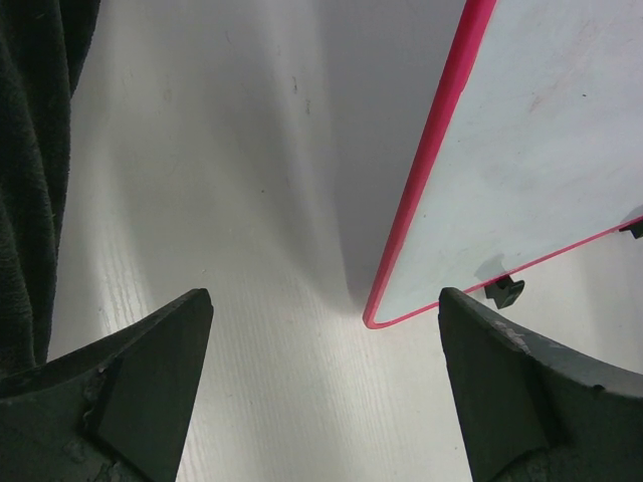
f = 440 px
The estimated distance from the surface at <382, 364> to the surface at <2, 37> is 26.9 cm.
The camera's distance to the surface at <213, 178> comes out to 26.8 cm.
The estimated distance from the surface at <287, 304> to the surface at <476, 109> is 18.6 cm.
